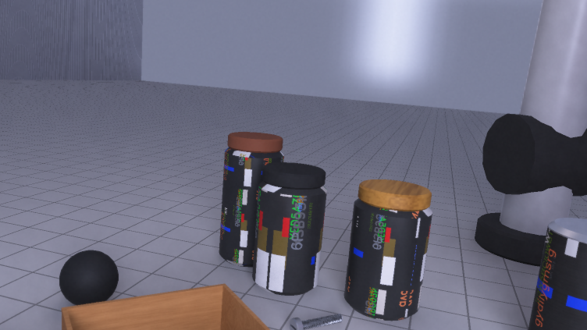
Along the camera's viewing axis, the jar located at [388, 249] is 18 inches out.
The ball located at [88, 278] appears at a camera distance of 17 inches.
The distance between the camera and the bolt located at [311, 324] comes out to 17 inches.
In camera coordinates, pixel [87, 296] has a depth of 17 inches.
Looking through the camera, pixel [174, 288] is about 20 inches away.
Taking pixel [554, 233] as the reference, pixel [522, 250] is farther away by 11 inches.
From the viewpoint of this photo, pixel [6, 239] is 23 inches away.
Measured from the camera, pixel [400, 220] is 18 inches away.
